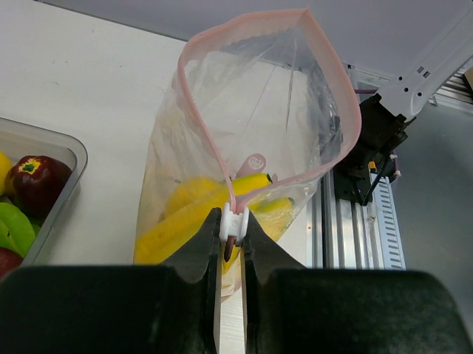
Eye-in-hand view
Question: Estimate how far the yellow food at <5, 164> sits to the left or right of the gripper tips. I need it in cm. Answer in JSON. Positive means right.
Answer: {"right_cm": -30.4}

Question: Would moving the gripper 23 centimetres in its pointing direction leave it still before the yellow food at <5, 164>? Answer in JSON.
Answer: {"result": false}

